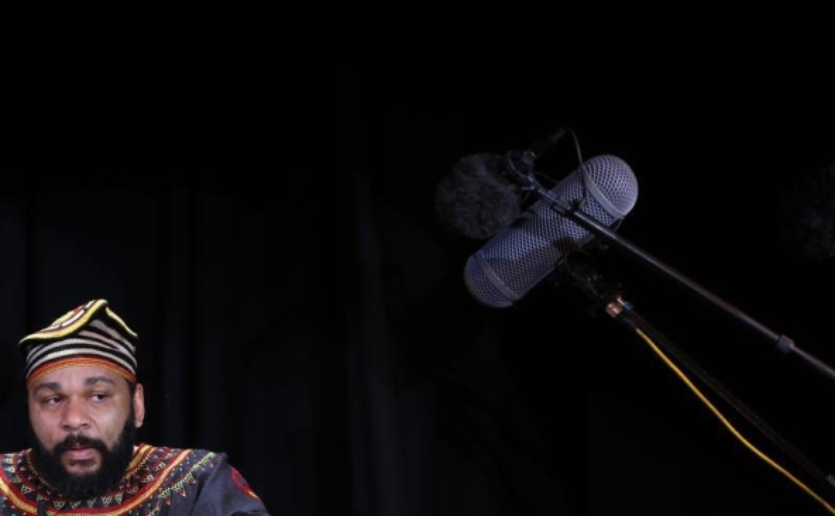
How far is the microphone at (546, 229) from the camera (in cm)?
509.1
